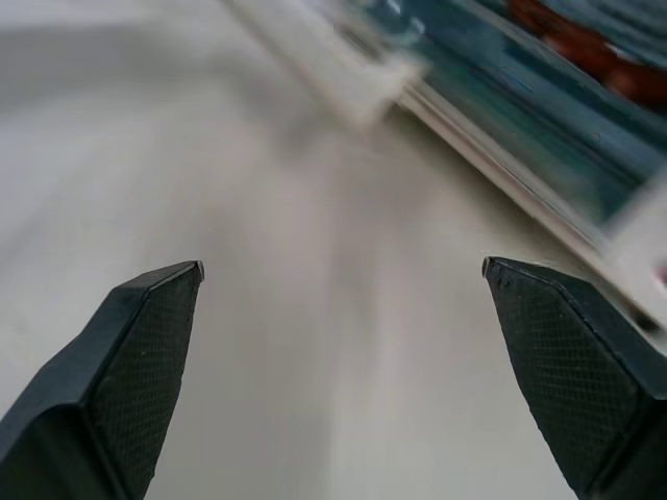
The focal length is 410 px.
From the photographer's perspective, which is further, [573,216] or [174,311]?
[573,216]

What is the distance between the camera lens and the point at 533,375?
8.0 centimetres

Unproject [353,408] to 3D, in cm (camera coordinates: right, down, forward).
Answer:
(1.0, 6.0, 15.5)

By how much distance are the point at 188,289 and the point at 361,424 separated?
0.092 metres

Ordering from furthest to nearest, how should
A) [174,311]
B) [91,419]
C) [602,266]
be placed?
[602,266] → [174,311] → [91,419]

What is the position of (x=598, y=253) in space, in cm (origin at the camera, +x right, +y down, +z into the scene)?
(14.0, 0.2, 21.0)

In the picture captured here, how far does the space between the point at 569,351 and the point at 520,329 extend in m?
0.016

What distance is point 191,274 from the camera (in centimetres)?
9.5

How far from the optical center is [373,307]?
7.54 inches

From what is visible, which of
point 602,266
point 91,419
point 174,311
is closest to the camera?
point 91,419

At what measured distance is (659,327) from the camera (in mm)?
205

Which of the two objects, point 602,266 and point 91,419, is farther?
point 602,266

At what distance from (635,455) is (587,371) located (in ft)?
0.041

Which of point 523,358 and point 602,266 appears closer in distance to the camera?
point 523,358

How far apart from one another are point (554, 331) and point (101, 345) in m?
0.076

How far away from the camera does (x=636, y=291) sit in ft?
0.665

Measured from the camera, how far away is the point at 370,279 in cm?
20.4

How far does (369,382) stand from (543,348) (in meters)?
0.097

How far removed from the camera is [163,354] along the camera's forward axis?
77 mm

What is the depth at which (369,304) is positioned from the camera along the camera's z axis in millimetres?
193

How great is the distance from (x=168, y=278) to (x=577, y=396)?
0.252 ft

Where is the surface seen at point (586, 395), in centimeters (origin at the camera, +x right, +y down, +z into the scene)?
(4.2, 2.4, 6.6)

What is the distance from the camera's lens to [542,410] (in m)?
0.076
